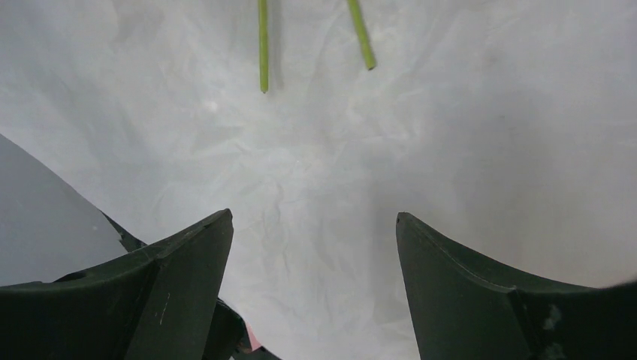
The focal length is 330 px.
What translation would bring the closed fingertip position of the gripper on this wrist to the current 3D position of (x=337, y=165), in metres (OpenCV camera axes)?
(0.015, -0.028, 0.089)

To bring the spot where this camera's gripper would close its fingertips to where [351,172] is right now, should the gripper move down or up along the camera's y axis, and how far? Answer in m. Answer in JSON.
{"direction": "up", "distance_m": 0.023}

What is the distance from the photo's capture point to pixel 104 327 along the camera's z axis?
0.06 meters

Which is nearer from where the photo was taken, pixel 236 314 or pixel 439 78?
pixel 439 78

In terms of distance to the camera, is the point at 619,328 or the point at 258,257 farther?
the point at 258,257

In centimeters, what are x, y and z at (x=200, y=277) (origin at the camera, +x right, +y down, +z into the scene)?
(-4.3, 3.4, 11.3)

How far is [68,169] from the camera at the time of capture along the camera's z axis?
12.53 inches

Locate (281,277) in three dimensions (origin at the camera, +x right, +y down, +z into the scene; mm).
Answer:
(-41, 95, 313)

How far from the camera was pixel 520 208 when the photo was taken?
215 millimetres

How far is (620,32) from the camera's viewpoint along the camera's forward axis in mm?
159

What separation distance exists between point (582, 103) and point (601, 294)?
0.18m

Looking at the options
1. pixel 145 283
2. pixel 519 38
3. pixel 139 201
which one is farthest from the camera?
pixel 139 201

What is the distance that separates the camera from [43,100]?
0.930ft

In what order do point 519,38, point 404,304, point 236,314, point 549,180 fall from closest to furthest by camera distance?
point 519,38, point 549,180, point 404,304, point 236,314

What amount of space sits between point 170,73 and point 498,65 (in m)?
0.22

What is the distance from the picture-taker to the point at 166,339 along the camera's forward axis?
0.09m

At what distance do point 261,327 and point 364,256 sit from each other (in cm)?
16.0

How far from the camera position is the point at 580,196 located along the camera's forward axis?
20.1 centimetres

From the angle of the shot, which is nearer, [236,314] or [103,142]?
[103,142]

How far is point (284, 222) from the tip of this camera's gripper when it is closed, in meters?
0.13

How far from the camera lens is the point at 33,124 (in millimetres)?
301

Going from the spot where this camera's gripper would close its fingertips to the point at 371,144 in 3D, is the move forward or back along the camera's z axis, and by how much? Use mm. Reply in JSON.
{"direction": "forward", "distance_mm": 74}

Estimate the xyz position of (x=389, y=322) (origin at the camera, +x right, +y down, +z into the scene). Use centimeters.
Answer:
(6.0, 13.4, 30.2)

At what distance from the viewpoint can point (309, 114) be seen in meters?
0.23

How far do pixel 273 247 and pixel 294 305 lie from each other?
0.07 m

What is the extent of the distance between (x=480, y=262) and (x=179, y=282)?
0.09 metres

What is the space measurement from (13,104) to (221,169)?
211mm
